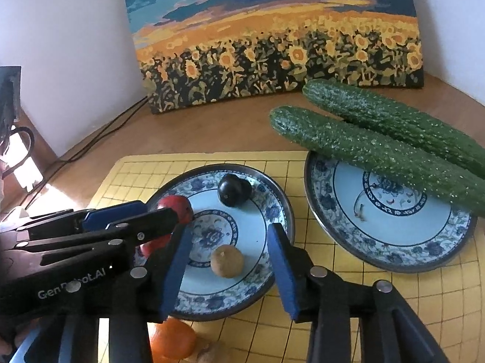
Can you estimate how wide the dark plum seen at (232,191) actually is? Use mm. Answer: I'd put it at 30 mm.
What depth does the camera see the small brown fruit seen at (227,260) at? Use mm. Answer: About 147 mm.
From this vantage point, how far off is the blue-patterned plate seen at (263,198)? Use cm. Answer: 19.5 cm, roughly.
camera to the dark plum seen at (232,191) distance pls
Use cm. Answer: 19.5 cm from the camera.
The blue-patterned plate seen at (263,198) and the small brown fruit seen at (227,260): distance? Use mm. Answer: About 68 mm.
